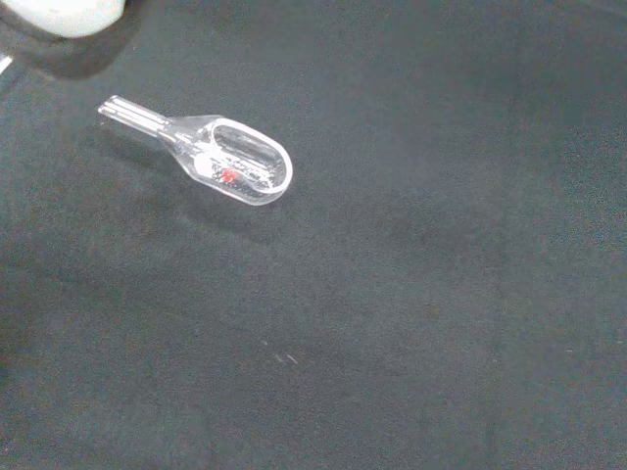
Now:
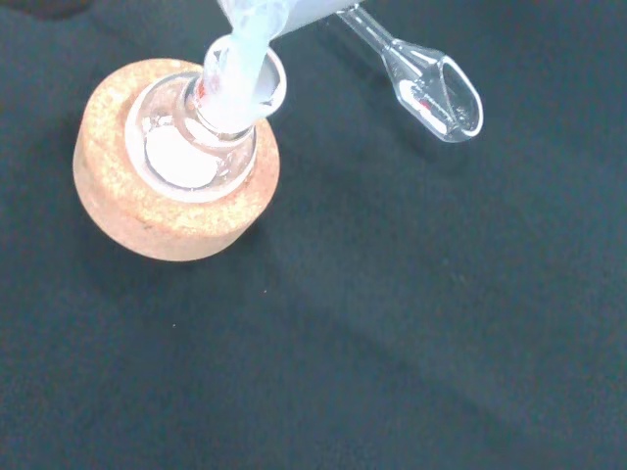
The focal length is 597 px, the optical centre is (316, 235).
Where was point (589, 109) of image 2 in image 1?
[460, 113]
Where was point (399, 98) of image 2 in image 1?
[191, 174]
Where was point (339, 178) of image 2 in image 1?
[116, 285]
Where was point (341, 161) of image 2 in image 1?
[119, 264]
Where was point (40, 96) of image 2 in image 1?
out of view
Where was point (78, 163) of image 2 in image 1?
out of view
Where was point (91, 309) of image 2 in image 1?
out of view
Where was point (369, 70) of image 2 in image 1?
[157, 156]
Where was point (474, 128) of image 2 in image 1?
[283, 181]
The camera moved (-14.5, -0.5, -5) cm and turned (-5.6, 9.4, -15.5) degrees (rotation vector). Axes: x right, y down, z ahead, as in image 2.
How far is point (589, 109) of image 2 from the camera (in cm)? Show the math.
Same point in image 1: (460, 113)
Lens distortion: small
Corrected for the turn = (460, 113) rotated by (5.6, -9.4, 15.5) degrees = (397, 86)
Shift in x = 397 − 589 = -192 px
Pixels from centre = 397 − 316 = 81 px
Depth = (focal length × move right − pixels from centre × move ahead) / shift = (597 × (-14.5) − 81 × (-5)) / (-192) = (-8656.5 − (-405)) / (-192) = -8251.5 / (-192) = 43.0 cm
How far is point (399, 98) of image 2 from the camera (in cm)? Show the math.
Same point in image 1: (191, 174)
Lens distortion: small
Corrected for the turn = (191, 174) rotated by (5.6, -9.4, 15.5) degrees = (113, 63)
Shift in x = 113 − 399 = -286 px
Pixels from centre = 113 − 316 = -203 px
Depth = (focal length × move right − pixels from centre × move ahead) / shift = (597 × (-14.5) − (-203) × (-5)) / (-286) = (-8656.5 − 1015) / (-286) = -9671.5 / (-286) = 33.8 cm
